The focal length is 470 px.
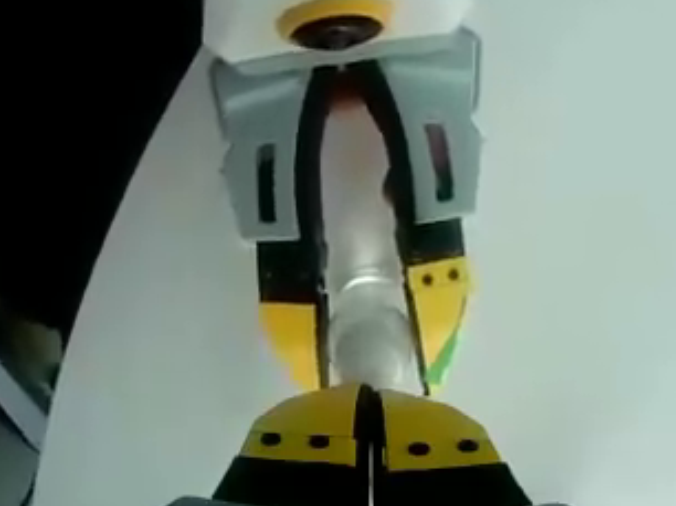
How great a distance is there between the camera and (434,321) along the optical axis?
161 millimetres

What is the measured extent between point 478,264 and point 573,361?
8.3cm

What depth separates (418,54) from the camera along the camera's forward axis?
14.2 centimetres

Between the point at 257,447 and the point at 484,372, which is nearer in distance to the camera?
the point at 257,447

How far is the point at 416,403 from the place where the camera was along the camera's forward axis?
106 millimetres

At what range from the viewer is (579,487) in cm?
24.9

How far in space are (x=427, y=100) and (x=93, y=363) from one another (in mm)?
236

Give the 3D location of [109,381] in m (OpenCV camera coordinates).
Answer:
(-0.136, 0.081, 0.251)

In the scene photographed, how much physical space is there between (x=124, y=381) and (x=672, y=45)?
0.374 metres

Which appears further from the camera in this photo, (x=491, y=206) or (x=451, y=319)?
(x=491, y=206)

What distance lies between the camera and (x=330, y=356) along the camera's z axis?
0.548ft

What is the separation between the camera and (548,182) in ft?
0.716

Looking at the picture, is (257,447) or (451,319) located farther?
(451,319)

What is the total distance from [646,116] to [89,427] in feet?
1.250

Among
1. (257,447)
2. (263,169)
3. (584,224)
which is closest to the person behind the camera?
(257,447)

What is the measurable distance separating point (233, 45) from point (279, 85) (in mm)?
40

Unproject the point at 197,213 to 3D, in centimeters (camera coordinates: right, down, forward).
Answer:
(-7.1, -1.8, 23.0)

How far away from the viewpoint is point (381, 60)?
143mm

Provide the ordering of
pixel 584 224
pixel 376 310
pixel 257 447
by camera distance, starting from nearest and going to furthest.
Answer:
pixel 257 447
pixel 376 310
pixel 584 224

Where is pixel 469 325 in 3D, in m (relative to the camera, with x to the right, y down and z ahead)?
(0.066, 0.039, 0.233)

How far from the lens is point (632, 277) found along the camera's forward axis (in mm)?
224

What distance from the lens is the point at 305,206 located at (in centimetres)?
15.8

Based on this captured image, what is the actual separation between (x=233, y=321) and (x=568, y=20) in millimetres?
237
